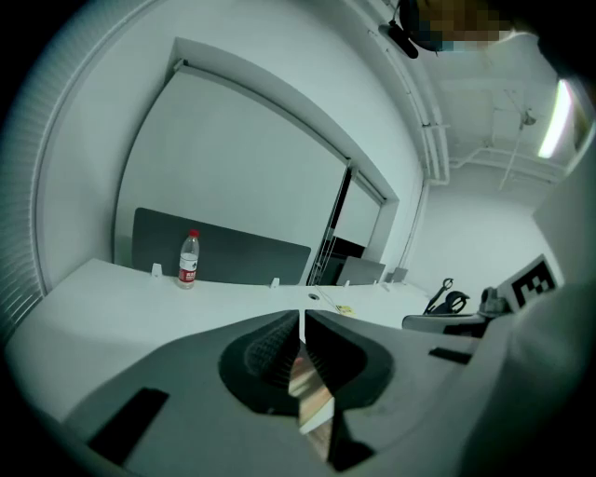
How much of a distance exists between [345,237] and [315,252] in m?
0.412

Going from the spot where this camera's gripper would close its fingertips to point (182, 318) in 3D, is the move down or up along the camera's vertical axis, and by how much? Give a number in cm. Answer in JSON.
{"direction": "down", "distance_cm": 18.0}

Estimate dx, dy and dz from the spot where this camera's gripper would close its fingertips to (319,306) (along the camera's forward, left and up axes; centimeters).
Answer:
(54.9, -9.5, -29.0)

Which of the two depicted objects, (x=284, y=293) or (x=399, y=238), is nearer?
(x=284, y=293)

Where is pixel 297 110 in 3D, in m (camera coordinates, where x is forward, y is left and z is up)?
(0.653, 0.011, 0.752)

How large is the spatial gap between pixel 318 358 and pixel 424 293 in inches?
100.46

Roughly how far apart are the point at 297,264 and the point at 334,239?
604 millimetres

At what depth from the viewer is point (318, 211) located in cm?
97.0

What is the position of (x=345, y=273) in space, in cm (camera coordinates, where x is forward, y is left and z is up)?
(98.6, -33.6, -26.2)

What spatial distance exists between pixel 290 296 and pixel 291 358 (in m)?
0.610

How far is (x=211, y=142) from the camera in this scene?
51.8cm

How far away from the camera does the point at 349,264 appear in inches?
38.95

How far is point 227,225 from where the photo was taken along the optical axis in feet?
2.188

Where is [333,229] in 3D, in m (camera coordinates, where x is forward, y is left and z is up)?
(1.190, -0.298, 0.072)

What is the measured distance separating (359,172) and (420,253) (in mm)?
2103

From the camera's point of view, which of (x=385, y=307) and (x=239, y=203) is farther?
(x=385, y=307)

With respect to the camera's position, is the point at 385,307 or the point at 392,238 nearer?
the point at 385,307

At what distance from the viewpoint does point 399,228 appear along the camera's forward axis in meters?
1.586

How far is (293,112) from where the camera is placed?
673 mm

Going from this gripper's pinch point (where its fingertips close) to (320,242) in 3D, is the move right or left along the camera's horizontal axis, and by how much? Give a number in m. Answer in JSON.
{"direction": "right", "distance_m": 0.156}

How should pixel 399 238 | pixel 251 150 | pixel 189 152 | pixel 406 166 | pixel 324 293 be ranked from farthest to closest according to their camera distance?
pixel 399 238, pixel 406 166, pixel 324 293, pixel 251 150, pixel 189 152

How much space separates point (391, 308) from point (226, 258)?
1.108 meters

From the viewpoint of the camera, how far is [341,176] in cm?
101.0

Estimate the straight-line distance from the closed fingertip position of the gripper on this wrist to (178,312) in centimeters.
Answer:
45.4

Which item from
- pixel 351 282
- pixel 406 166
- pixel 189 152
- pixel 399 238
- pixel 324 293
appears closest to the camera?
pixel 189 152

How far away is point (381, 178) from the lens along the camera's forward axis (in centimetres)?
113.0

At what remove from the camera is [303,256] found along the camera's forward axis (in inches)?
29.25
